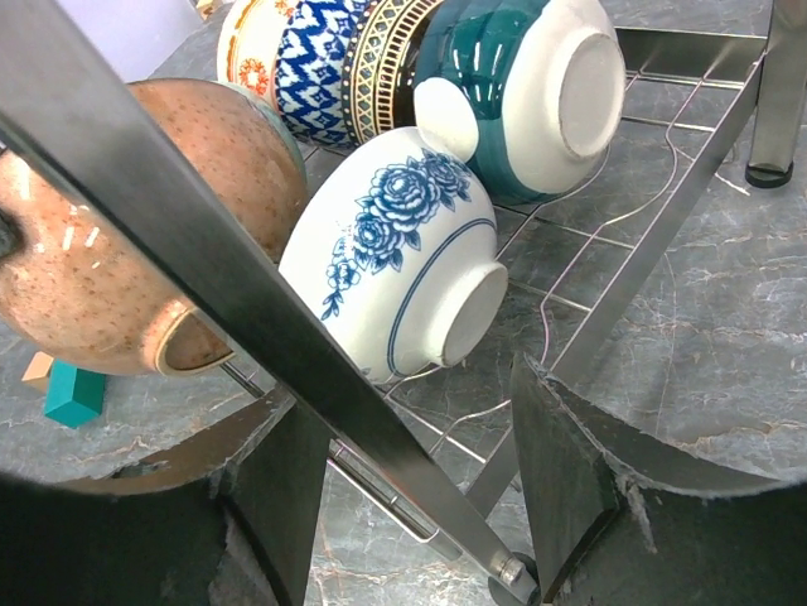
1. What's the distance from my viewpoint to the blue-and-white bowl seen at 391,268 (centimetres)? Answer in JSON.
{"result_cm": 19}
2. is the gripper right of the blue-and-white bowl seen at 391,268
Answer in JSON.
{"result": true}
